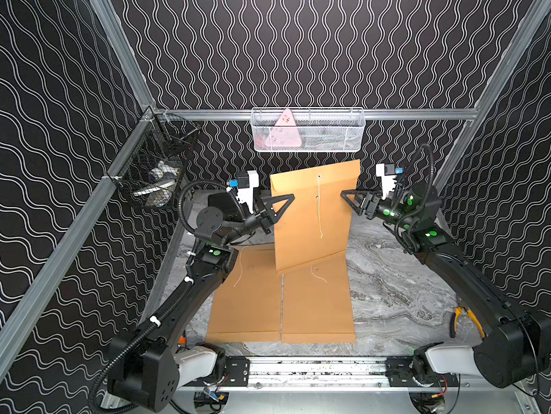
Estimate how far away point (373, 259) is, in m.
1.003
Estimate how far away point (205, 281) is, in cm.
52.1
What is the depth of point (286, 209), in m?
0.627
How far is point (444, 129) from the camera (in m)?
1.019
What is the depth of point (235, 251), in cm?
59.6
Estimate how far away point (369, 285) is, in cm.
93.6
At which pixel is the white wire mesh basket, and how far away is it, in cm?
(345, 129), 86.1 cm
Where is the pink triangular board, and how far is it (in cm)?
(285, 133), 88.0 cm
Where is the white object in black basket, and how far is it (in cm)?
(163, 177), 88.0 cm
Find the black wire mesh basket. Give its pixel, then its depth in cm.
(150, 174), 85.2 cm
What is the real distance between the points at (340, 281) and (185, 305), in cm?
59.2
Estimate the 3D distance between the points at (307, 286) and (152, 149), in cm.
78.5
